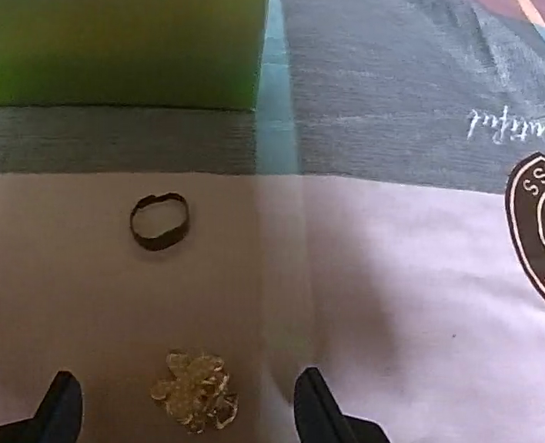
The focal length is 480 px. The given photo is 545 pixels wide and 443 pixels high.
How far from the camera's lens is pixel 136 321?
0.14 meters

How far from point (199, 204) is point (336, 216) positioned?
0.05 meters

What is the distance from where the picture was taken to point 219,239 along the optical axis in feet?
0.50

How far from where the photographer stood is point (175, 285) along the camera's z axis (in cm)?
14.4

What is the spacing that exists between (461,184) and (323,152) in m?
0.06

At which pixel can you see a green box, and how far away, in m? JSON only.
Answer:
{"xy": [11, 28], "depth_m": 0.138}

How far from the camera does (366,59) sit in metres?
0.21

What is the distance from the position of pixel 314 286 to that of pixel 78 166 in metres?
0.09

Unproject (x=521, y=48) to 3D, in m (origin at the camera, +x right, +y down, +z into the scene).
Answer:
(0.130, -0.089, 0.208)

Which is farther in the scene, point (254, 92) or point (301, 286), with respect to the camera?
point (254, 92)

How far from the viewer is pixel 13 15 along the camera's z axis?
13.3cm

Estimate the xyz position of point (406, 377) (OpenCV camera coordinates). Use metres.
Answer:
(0.043, 0.047, 0.138)

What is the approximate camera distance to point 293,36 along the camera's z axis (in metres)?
0.21

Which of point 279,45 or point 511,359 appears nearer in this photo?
point 511,359

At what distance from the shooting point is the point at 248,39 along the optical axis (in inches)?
5.99

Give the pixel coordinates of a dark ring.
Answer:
(162, 222)

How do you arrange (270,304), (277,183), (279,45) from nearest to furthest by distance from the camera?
1. (270,304)
2. (277,183)
3. (279,45)

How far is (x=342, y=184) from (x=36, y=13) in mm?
122

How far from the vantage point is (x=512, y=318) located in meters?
0.15
